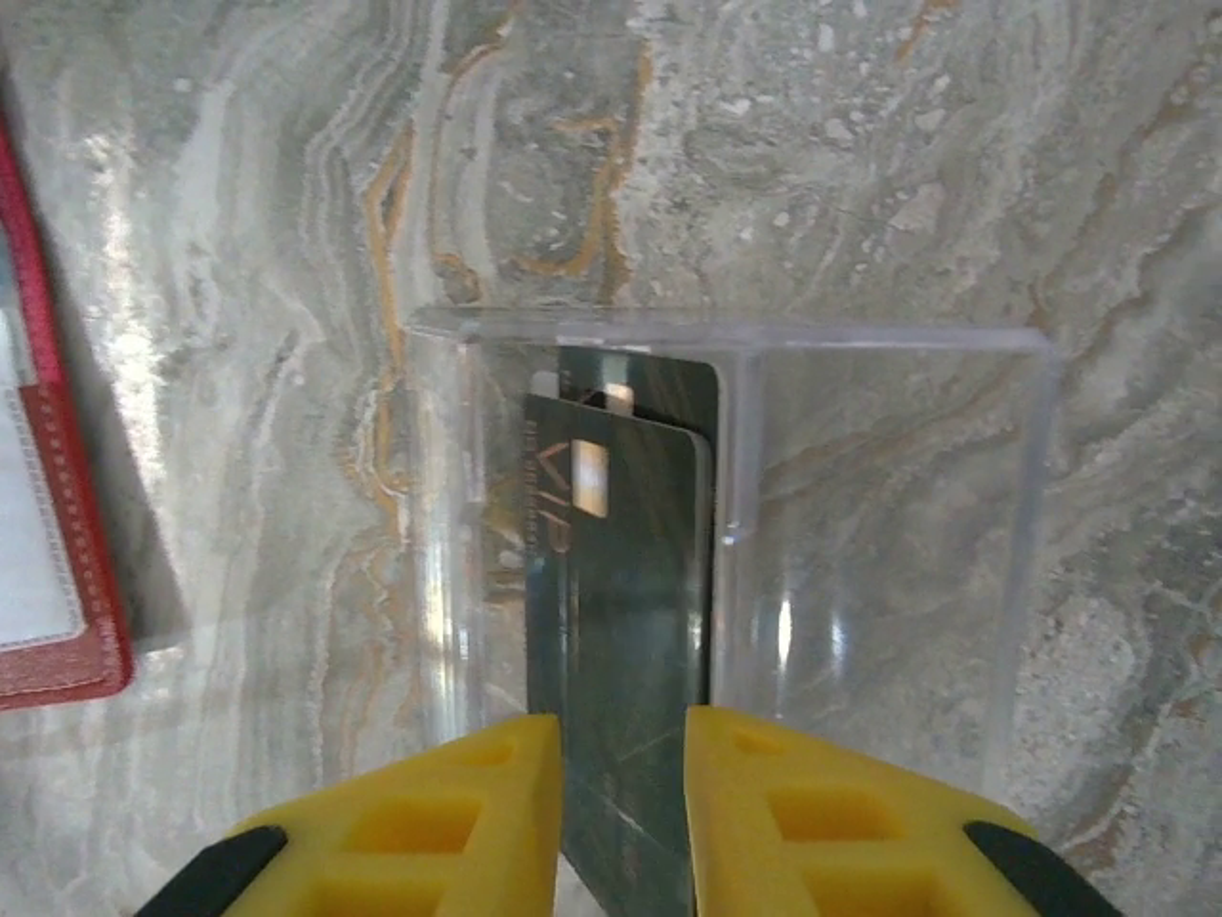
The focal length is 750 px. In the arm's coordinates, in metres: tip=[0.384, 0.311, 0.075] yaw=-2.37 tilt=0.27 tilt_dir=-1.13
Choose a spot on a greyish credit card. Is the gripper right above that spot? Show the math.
Greyish credit card: pixel (631, 600)
Going straight down, the gripper lands at: (608, 665)
Error right in the picture ≈ 0.003 m
Error up in the picture ≈ 0.011 m
Picture right, in the arm's axes = (cos(yaw), sin(yaw)) = (cos(-2.37), sin(-2.37)) = (-0.717, -0.697)
Picture up, in the arm's axes = (-sin(yaw), cos(yaw)) = (0.697, -0.717)
Move = error right × picture right + error up × picture up = 0.003 × (-0.717, -0.697) + 0.011 × (0.697, -0.717) = (0.006, -0.010) m
New position = tip + move = (0.384, 0.311) + (0.006, -0.010) = (0.390, 0.301) m
Distance to move = √(0.006² + (-0.010)²) = 0.012 m
Lined up (within 0.02 m)? 0.012 < 0.02, so yes
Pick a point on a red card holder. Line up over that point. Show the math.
Red card holder: pixel (79, 667)
Going straight down, the gripper lands at: (608, 665)
Error right in the picture ≈ -0.096 m
Error up in the picture ≈ -0.010 m
Picture right, in the arm's axes = (cos(yaw), sin(yaw)) = (cos(-2.37), sin(-2.37)) = (-0.717, -0.697)
Picture up, in the arm's axes = (-sin(yaw), cos(yaw)) = (0.697, -0.717)
Move = error right × picture right + error up × picture up = -0.096 × (-0.717, -0.697) + (-0.010) × (0.697, -0.717) = (0.062, 0.074) m
New position = tip + move = (0.384, 0.311) + (0.062, 0.074) = (0.446, 0.385) m
Distance to move = √(0.062² + 0.074²) = 0.097 m
Already lined up (within 0.02 m)? 0.097 ≥ 0.02, so no
